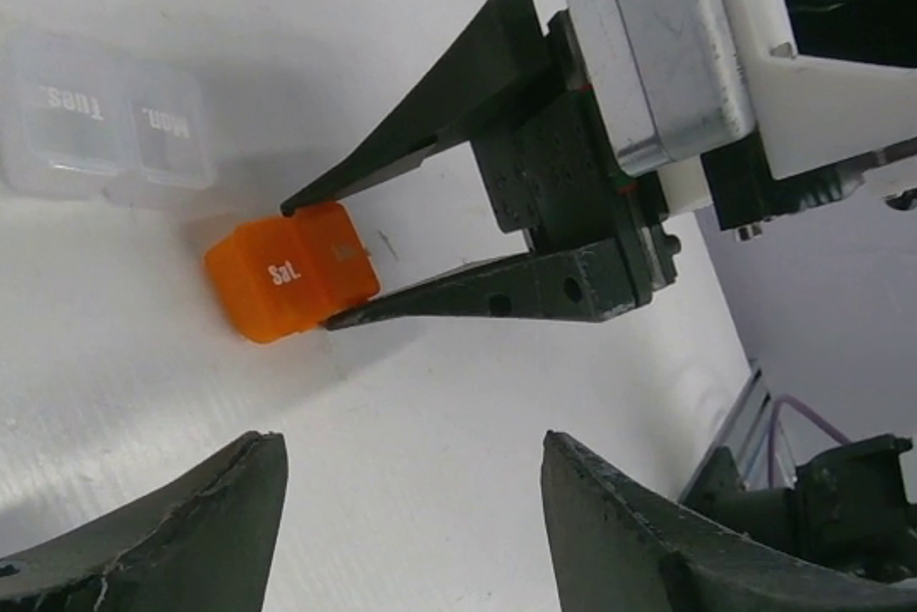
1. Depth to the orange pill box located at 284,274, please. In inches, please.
The camera is 8.9in from the orange pill box located at 284,274.
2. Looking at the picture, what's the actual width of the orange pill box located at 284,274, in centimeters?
Roughly 4.0cm.
